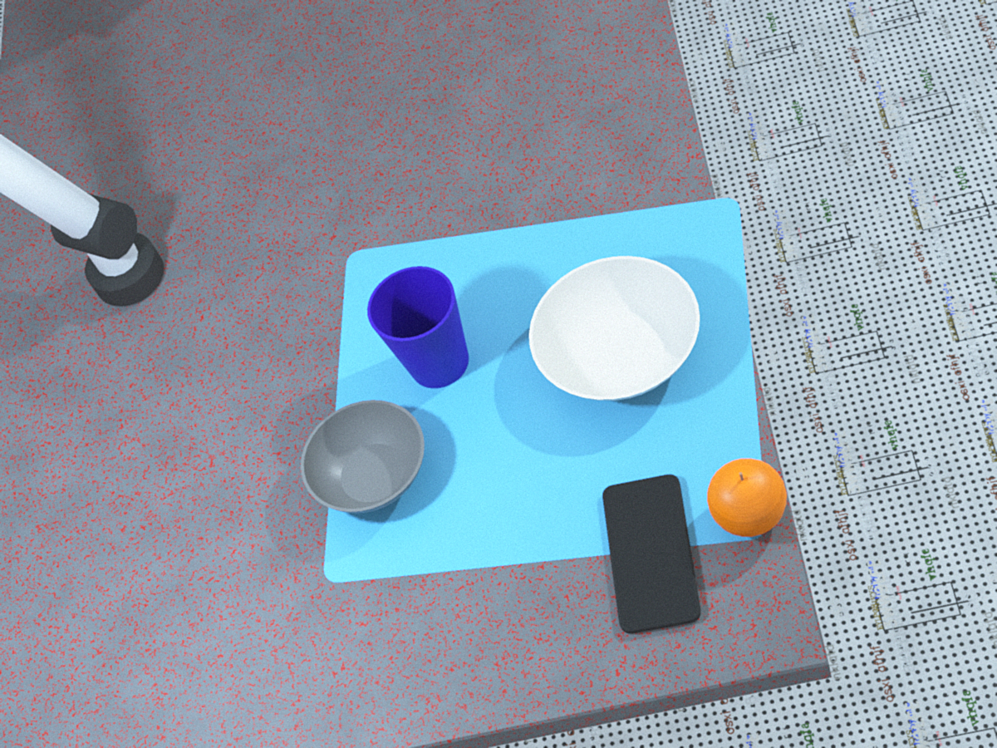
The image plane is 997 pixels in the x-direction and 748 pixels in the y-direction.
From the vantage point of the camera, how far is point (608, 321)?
1.626m

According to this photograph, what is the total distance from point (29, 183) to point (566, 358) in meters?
0.519

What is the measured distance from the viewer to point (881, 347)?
8.651 ft

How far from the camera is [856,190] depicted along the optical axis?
9.214 feet

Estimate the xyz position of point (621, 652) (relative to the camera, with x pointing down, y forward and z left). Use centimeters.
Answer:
(23.1, 144.5, -10.1)

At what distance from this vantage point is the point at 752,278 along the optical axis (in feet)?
9.064

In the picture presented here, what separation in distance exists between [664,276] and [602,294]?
0.063 meters

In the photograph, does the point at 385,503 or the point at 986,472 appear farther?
the point at 986,472

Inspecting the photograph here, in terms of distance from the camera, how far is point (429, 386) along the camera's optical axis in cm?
163.5

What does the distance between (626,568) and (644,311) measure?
10.49 inches

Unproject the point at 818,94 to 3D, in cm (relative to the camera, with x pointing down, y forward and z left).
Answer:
(-47.0, 293.6, -53.9)

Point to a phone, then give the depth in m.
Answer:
[650,554], 1.478 m

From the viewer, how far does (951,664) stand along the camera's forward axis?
2.342 metres

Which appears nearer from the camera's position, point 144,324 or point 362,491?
point 362,491

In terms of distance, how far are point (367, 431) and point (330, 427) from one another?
0.115ft

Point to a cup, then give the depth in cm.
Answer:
(415,315), 163.5 cm

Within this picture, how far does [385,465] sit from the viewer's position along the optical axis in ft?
5.241

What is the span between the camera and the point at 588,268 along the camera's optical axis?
1619mm

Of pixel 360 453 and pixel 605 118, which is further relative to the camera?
pixel 605 118
